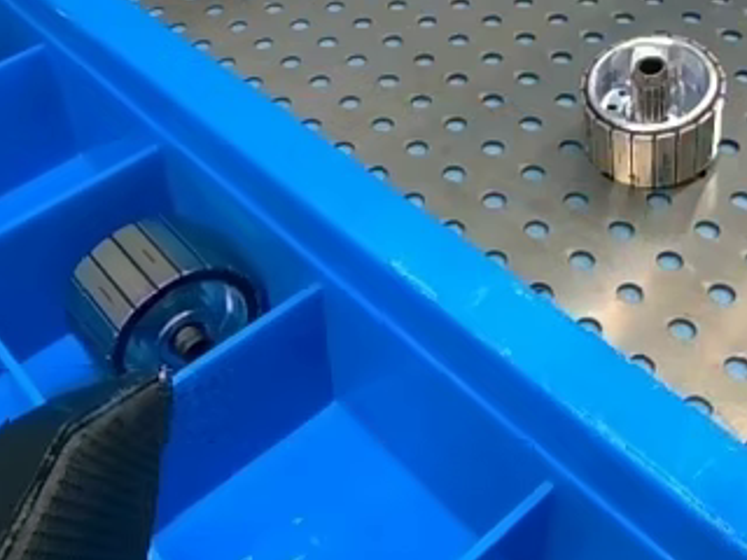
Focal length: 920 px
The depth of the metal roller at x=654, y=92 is 9 inches.
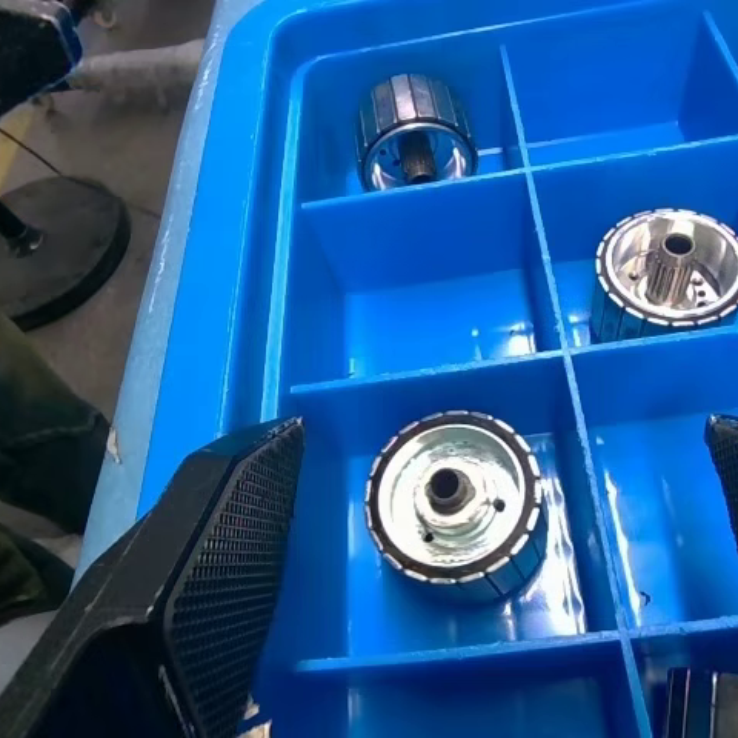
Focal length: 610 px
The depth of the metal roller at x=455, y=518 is 5 inches.
